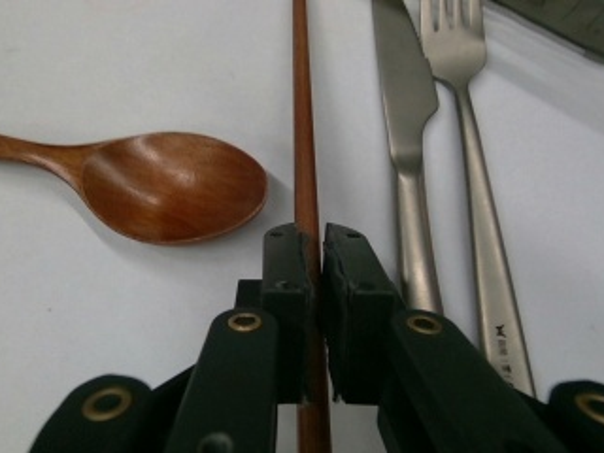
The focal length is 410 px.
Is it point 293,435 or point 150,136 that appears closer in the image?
point 293,435

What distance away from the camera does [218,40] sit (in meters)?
0.172

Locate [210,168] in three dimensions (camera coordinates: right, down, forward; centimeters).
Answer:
(-3.0, -1.9, 13.0)

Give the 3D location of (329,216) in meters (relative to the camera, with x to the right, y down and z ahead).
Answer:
(0.009, -0.004, 0.141)

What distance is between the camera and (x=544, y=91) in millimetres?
165

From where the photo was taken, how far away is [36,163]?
134mm

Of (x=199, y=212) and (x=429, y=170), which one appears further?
(x=429, y=170)

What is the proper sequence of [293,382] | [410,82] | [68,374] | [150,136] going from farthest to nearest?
[410,82], [150,136], [68,374], [293,382]

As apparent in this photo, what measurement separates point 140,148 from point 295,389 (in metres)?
0.098

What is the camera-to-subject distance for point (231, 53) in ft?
0.556

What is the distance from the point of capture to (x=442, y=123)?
0.515 feet

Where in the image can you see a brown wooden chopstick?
(304, 121)

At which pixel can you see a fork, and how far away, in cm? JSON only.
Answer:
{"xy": [474, 170], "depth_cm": 14.4}

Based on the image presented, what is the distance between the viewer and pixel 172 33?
17.4 centimetres

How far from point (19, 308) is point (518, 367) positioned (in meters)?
0.153

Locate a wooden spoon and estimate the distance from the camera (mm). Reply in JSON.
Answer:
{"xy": [163, 185], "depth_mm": 128}

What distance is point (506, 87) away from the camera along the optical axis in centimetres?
16.5

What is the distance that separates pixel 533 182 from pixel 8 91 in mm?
206

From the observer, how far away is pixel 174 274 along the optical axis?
131 millimetres

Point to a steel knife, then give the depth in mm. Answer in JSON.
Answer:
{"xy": [402, 93], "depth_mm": 160}

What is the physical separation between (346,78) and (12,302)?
5.71 inches
